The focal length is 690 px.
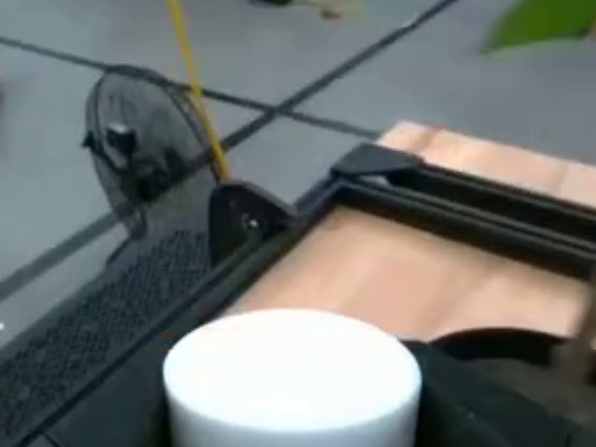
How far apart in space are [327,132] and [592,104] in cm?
104.8

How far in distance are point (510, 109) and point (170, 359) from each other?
2.862 meters

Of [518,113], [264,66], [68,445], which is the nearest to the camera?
[68,445]

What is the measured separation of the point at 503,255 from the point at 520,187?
0.082m

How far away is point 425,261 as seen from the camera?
52.1cm

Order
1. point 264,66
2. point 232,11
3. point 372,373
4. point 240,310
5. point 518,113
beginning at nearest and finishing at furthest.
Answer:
point 372,373
point 240,310
point 518,113
point 264,66
point 232,11

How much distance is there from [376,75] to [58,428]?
309.4 centimetres

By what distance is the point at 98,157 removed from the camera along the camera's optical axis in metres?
1.752

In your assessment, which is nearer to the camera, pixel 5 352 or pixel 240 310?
pixel 240 310

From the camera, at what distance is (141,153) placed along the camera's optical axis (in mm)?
1574

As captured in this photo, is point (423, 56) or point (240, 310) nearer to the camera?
point (240, 310)

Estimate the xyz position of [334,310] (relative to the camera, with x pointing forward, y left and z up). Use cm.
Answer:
(47.3, -2.3, -5.9)

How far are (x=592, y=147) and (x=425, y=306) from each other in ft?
7.424

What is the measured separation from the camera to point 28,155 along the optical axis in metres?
2.428

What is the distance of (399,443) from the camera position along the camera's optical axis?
0.282ft

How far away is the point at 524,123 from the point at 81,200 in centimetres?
164.5

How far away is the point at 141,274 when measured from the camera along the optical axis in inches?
37.15

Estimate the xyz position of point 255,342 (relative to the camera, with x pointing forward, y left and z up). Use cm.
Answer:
(9.7, 0.6, -1.7)

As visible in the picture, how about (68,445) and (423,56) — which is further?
(423,56)

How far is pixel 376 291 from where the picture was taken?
0.490 meters

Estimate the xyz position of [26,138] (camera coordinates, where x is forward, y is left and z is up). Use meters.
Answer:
(2.542, 1.045, 0.327)

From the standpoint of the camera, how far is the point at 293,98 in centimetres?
287.6

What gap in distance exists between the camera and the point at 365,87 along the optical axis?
2962 millimetres
